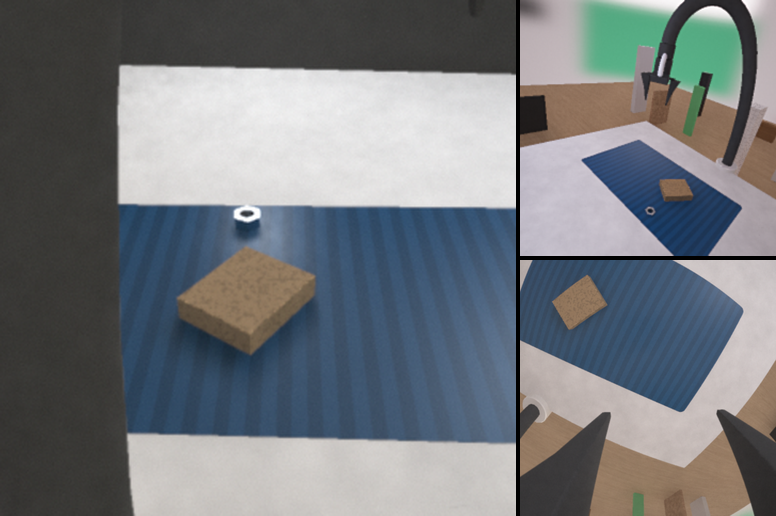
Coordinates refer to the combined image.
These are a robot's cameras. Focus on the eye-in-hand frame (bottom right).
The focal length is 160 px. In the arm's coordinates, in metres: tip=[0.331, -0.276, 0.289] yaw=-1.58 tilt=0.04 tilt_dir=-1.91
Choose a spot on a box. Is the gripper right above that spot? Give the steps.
Box: at (579, 302)
Where the gripper would land: (648, 345)
Offset right in the image ≈ -0.137 m
Offset up in the image ≈ 0.106 m
Image right, in the arm's axes = (cos(yaw), sin(yaw)) = (cos(-1.58), sin(-1.58)) = (-0.009, -1.000)
Image up, in the arm's axes = (-sin(yaw), cos(yaw)) = (1.000, -0.009)
Move = offset right × image right + offset up × image up = -0.137 × (-0.009, -1.000) + 0.106 × (1.000, -0.009) = (0.107, 0.136) m
New position = tip + move = (0.331, -0.276) + (0.107, 0.136) = (0.438, -0.140) m
Length of the move = √(0.107² + 0.136²) = 0.173 m
Lined up (within 0.02 m)? 0.173 ≥ 0.02, so no
